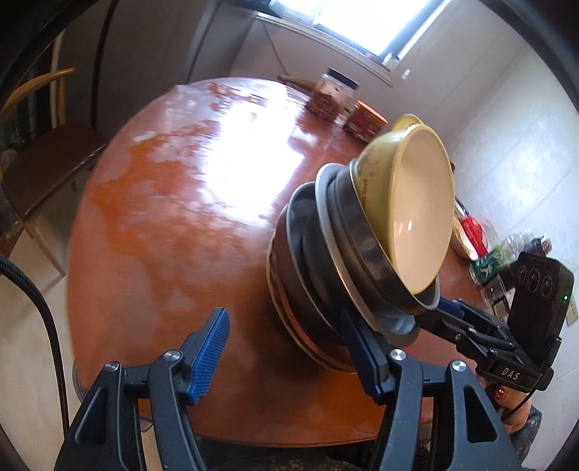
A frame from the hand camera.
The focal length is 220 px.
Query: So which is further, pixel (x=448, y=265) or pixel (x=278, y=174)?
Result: Pixel (x=448, y=265).
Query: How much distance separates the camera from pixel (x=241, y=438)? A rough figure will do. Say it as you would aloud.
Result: Ninety-six millimetres.
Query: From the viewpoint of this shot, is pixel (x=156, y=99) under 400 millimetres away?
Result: Yes.
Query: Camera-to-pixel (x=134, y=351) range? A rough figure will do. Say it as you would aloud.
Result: Ninety-seven millimetres.
